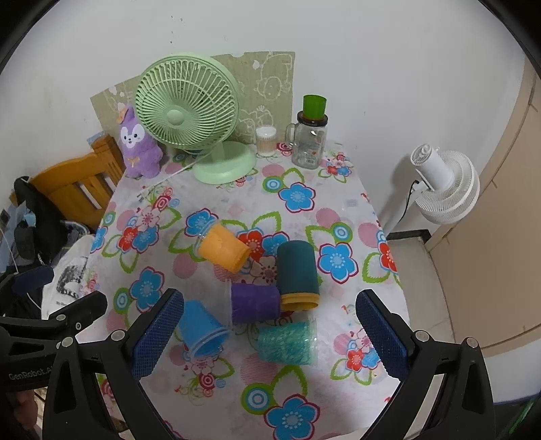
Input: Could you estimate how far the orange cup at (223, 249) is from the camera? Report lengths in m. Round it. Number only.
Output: 0.33
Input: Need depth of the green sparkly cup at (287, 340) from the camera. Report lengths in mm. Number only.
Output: 248
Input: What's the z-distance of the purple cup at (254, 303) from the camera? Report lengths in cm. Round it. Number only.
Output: 28
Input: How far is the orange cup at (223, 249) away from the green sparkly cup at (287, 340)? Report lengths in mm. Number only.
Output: 174
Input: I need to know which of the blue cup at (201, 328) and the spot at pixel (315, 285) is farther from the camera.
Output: spot at pixel (315, 285)
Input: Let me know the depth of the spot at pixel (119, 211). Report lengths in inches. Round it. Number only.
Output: 18
